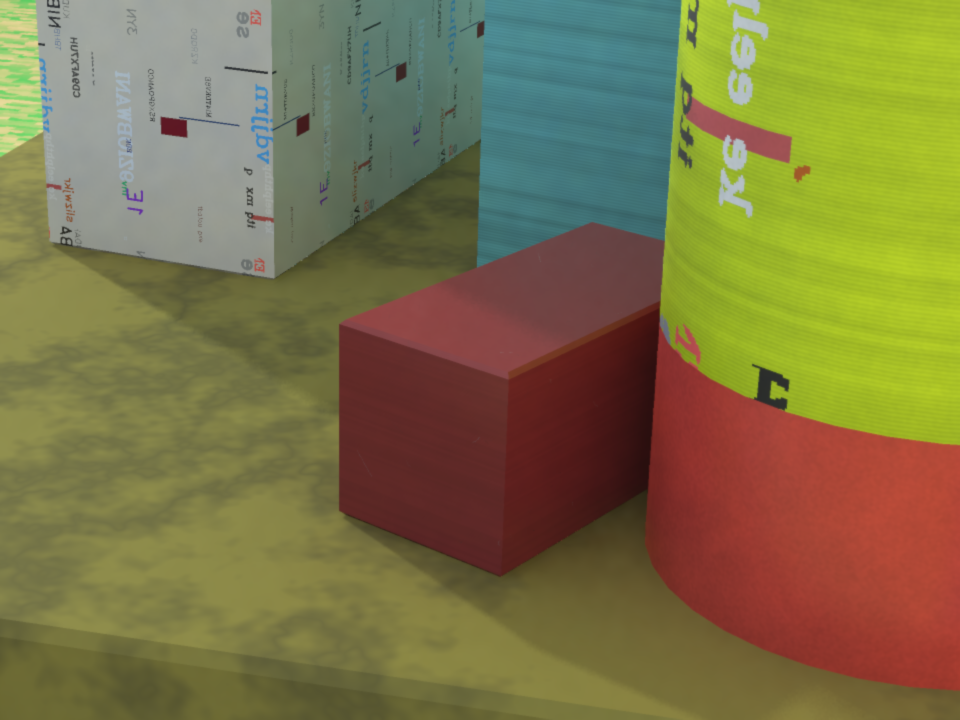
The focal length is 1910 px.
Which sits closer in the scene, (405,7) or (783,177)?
(783,177)

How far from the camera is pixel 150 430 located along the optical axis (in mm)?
362

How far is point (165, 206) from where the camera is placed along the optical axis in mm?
444

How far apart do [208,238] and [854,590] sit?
209mm

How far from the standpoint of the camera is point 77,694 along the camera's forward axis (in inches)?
11.62

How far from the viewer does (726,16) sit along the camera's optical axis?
0.892 ft

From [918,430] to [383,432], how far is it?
9.2 cm

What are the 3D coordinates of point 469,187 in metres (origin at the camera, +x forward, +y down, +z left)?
(0.513, -0.046, 0.003)

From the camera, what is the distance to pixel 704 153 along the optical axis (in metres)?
0.282

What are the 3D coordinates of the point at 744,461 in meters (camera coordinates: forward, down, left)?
(0.287, 0.015, -0.040)

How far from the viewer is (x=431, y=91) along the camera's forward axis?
1.681 feet

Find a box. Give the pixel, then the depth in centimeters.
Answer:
[505, 398], 30.0 centimeters

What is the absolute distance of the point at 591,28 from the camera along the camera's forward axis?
0.405 meters

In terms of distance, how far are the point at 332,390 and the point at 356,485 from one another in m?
0.058

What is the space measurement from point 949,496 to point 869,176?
0.048m

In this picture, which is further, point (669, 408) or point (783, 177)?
point (669, 408)

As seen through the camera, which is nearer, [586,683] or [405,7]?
[586,683]

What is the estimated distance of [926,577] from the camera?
0.912ft
